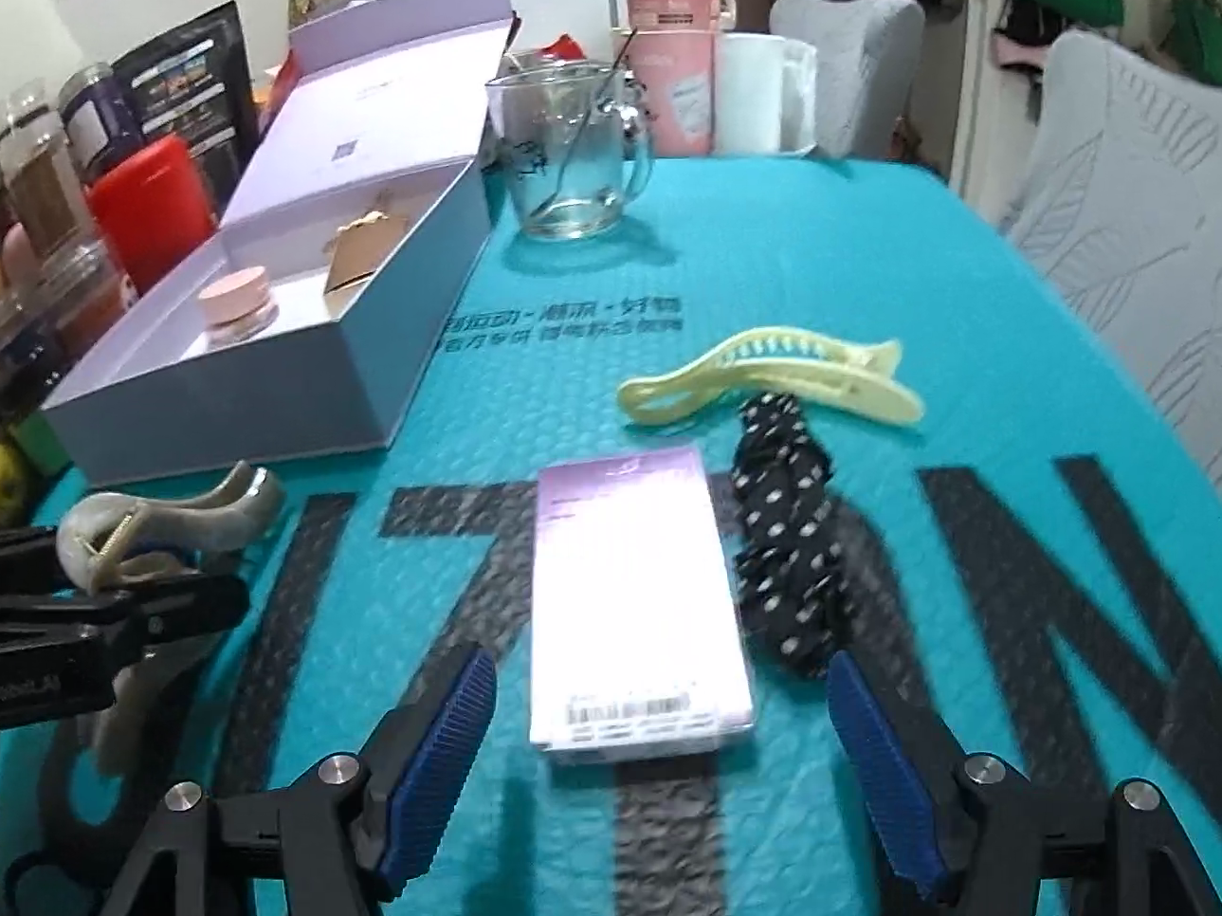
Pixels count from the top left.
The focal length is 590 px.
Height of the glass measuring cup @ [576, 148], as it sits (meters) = 0.102
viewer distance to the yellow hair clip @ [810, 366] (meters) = 0.203
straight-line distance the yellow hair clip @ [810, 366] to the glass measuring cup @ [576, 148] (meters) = 0.207
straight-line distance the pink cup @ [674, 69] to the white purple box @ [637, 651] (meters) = 0.466
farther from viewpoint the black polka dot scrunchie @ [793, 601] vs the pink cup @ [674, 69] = pink cup
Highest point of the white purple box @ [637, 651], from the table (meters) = 0.016
